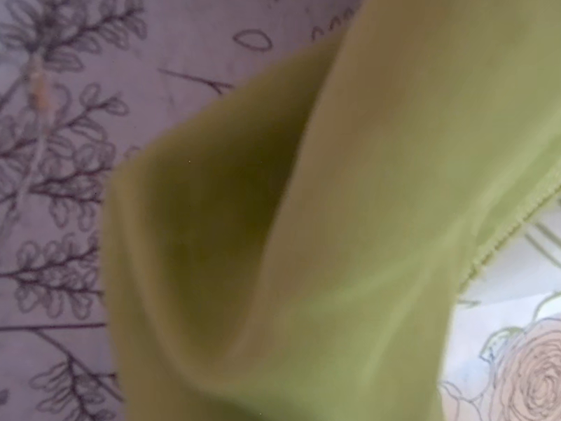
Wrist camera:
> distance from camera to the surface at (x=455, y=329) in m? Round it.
0.10 m
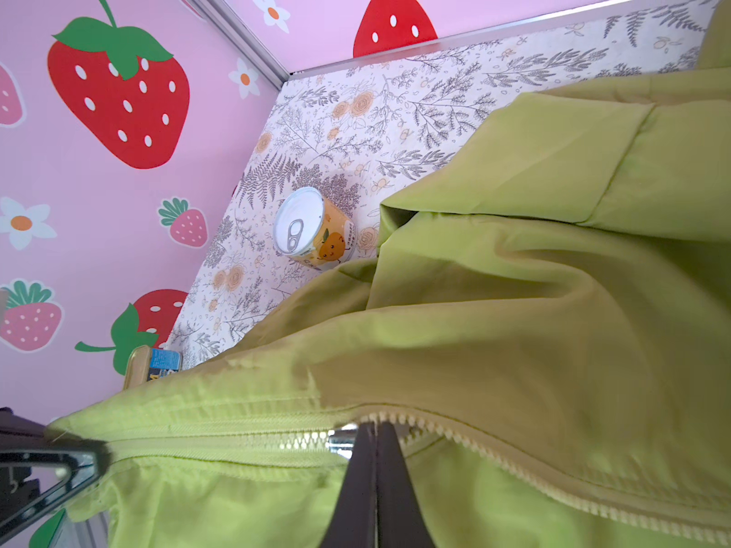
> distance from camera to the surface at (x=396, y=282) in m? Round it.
0.21 m
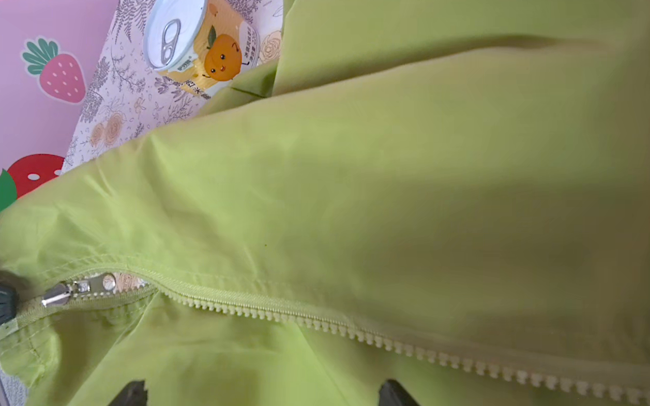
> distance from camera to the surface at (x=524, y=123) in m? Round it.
0.12 m
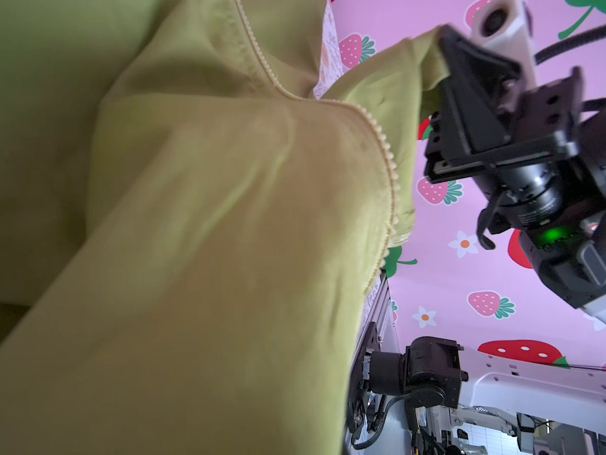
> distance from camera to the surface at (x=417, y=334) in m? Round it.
0.71 m
